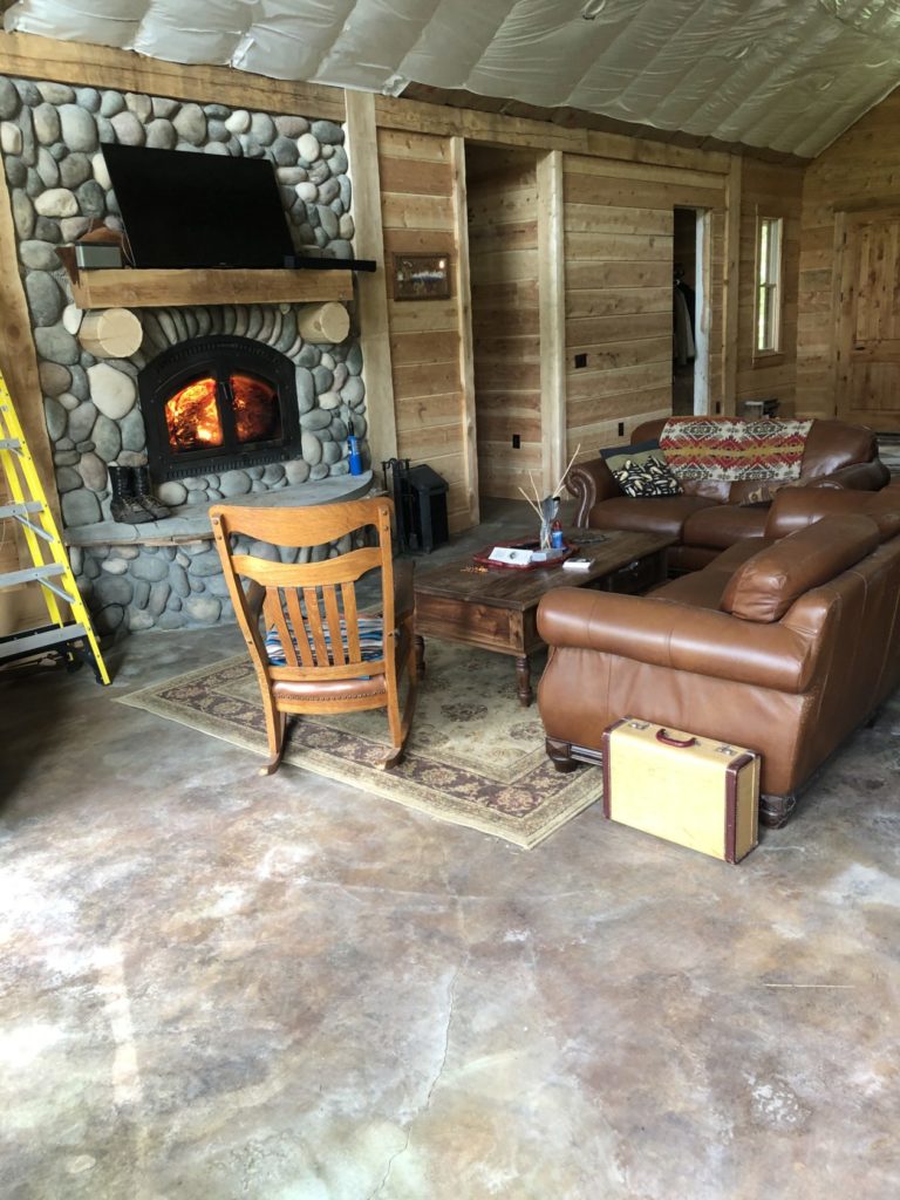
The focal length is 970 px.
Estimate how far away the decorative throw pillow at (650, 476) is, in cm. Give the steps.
Edges: (615, 479), (674, 475)
Physical span ~ 33.7 cm
Span in pixels = sqrt((674 - 615)**2 + (479 - 475)**2) = 59 px
Depth = focal length * physical span / span in pixels = 970 * 33.7 / 59 = 554.1 cm
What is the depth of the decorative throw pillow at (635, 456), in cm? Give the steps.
Edges: (603, 461), (661, 450)
Physical span ~ 34.8 cm
Span in pixels = sqrt((661 - 603)**2 + (461 - 450)**2) = 59 px
Depth = focal length * physical span / span in pixels = 970 * 34.8 / 59 = 572.1 cm
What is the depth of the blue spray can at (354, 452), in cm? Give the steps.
Edges: (351, 422), (356, 476)
Physical span ~ 31.8 cm
Span in pixels = sqrt((356 - 351)**2 + (476 - 422)**2) = 54 px
Depth = focal length * physical span / span in pixels = 970 * 31.8 / 54 = 571.2 cm
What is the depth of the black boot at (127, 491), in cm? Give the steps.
Edges: (111, 465), (136, 524)
Physical span ~ 31.0 cm
Span in pixels = sqrt((136 - 111)**2 + (524 - 465)**2) = 64 px
Depth = focal length * physical span / span in pixels = 970 * 31.0 / 64 = 469.8 cm
